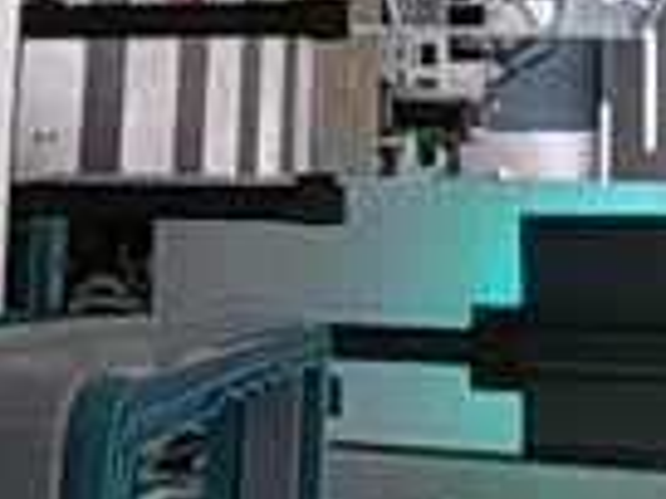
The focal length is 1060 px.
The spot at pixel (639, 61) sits 611.4 cm from the camera.
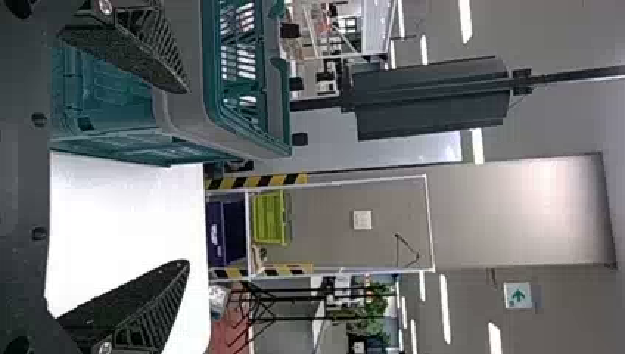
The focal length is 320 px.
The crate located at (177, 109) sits 27.4 cm from the camera.
